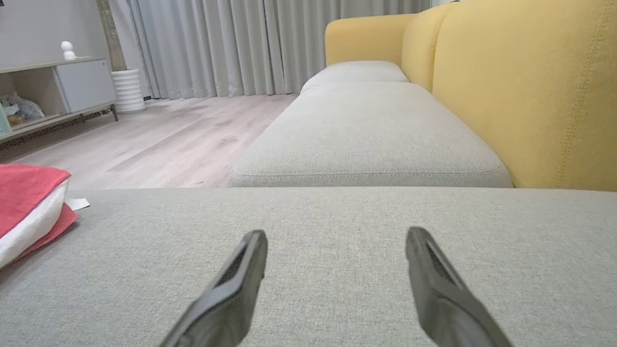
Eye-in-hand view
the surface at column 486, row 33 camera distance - 0.87 m.
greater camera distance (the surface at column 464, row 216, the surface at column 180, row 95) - The surface at column 180, row 95.
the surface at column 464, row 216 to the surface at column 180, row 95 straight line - 4.02 m.
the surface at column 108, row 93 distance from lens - 2.86 m.
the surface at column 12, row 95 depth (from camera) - 2.37 m.
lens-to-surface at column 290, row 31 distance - 3.59 m.
